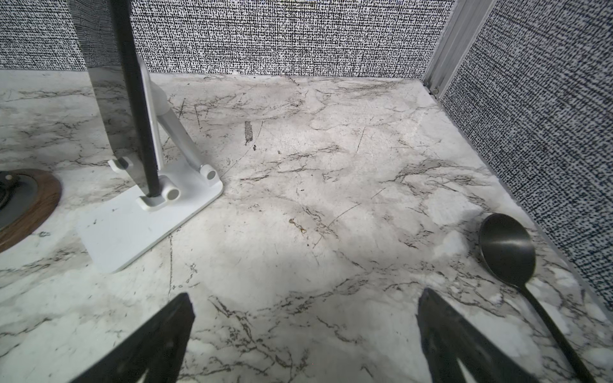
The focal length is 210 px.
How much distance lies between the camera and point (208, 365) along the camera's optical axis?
0.438 ft

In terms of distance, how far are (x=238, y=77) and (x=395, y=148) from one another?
0.893ft

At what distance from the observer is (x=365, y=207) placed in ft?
0.70

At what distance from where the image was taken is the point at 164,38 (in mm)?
368

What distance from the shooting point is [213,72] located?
40.5 centimetres

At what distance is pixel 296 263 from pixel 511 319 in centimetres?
16.3

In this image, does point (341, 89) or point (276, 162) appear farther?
point (341, 89)

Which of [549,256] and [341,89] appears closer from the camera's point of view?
[549,256]

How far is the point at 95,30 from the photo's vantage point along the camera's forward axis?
11.3 centimetres

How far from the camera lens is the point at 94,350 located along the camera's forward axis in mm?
135

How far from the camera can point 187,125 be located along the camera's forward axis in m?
0.28

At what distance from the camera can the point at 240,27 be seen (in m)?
0.36

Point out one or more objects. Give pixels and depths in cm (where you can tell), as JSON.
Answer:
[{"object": "phone", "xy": [136, 99], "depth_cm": 11.8}, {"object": "black spoon", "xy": [508, 248], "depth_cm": 17.6}, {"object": "white folding stand", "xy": [149, 215]}]

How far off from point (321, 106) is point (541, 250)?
277 millimetres

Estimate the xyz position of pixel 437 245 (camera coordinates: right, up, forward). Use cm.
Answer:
(12.5, -5.2, 19.0)

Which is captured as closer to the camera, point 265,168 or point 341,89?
point 265,168

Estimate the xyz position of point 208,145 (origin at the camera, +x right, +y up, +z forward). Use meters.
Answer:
(-0.107, 0.042, 0.257)

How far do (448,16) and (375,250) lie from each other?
411mm
